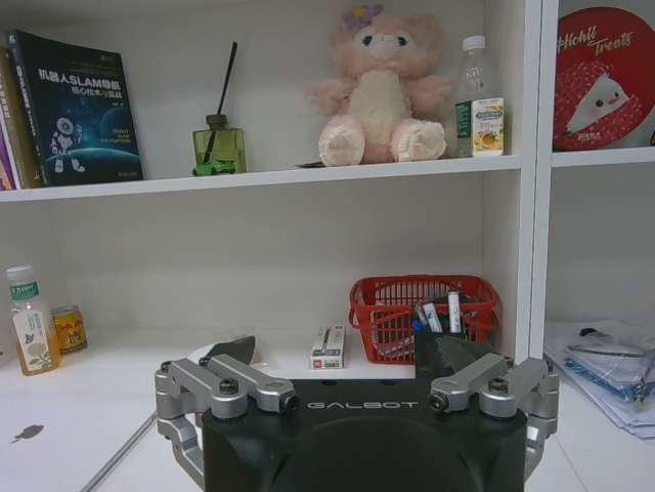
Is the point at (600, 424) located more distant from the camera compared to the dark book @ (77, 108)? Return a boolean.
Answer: False
